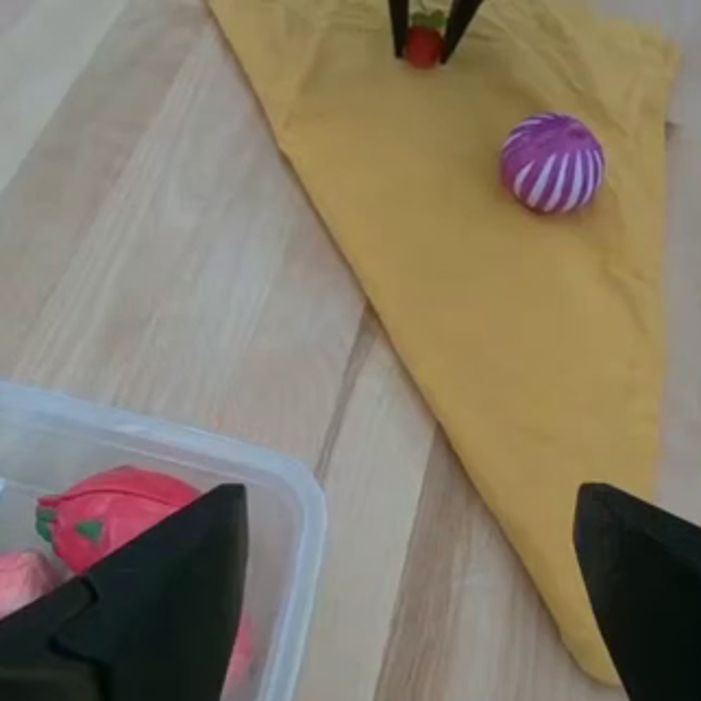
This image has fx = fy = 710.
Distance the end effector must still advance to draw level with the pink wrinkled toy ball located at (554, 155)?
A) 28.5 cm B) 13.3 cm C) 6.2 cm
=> A
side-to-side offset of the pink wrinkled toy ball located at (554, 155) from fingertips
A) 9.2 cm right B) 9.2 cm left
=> A
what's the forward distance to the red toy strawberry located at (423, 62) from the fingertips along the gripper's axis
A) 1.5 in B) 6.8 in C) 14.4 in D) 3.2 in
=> C
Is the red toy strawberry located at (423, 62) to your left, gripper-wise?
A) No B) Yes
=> A
